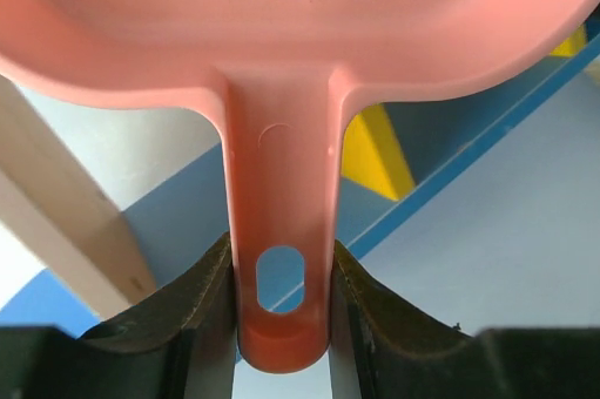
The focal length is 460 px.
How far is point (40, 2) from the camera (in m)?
0.098
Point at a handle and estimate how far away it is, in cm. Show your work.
Pixel: (282, 136)
Edges: (230, 220), (335, 220)
Span in pixels = 335 - 230 = 105 px
Real span ≈ 2.5 cm
Depth = focal length · real span / span in pixels = 460 · 2.5 / 105 = 11.0 cm
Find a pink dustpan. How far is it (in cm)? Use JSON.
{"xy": [275, 17], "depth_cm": 10.7}
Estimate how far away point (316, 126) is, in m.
0.102
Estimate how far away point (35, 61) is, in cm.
8.8
